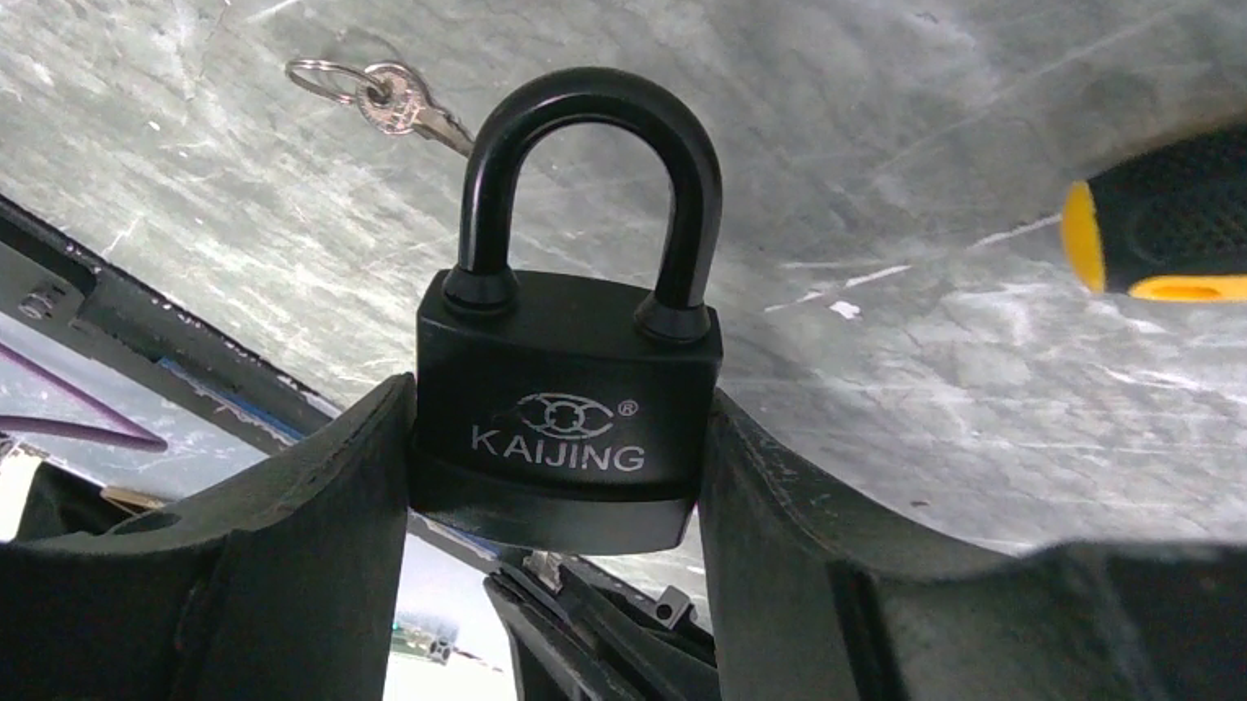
> Is it true that the black padlock is closer to the camera than the key at (x=398, y=106)?
yes
> Would it be correct to say the black padlock sits farther from the lens than the key at (x=398, y=106)?
no
> For someone facing the lens head-on, which arm, right or left, could reach the key at (x=398, y=106) without crossing their body?
right
> Taking max over x of the image's centre point and the key at (x=398, y=106), which would be picked, the object or the centre?
the centre
